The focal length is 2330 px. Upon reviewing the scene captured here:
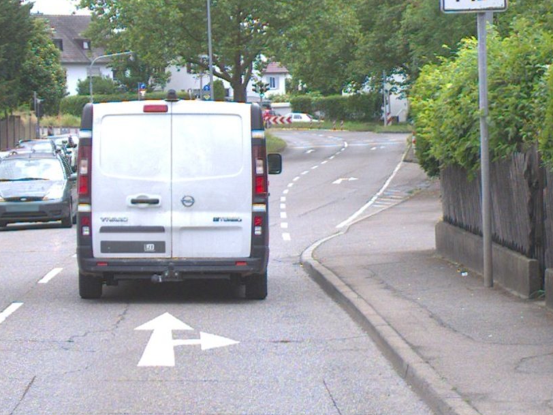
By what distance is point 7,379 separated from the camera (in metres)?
14.8

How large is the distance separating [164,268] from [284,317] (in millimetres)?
1844

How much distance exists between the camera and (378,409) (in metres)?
13.3

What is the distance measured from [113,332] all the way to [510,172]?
5703 mm

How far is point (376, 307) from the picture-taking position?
1959 cm

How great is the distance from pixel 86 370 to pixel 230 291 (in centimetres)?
836

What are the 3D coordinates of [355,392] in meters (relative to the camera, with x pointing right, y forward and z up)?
(0.48, 14.28, -1.12)

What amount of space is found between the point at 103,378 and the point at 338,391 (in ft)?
5.48

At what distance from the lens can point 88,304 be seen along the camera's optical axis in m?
21.6

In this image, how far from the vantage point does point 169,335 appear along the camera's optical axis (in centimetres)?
1816

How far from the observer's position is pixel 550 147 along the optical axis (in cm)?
2031

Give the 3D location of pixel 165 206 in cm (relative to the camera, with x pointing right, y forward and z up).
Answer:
(-103, 2153, 1)

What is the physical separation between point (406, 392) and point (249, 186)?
7.76 metres

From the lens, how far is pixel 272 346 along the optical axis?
56.2 ft

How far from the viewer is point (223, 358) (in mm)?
16305

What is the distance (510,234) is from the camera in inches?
897

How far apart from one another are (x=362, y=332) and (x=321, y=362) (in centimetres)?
226

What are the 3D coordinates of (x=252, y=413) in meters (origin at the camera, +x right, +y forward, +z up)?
(-0.14, 13.21, -1.16)
